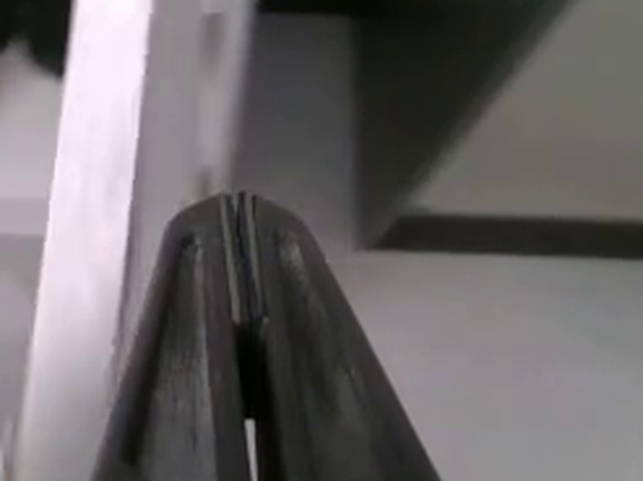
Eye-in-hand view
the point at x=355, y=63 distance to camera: 103 cm
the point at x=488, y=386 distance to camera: 99 cm
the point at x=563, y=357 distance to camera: 101 cm
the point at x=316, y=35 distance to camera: 106 cm
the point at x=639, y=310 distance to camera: 104 cm
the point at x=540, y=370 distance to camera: 100 cm
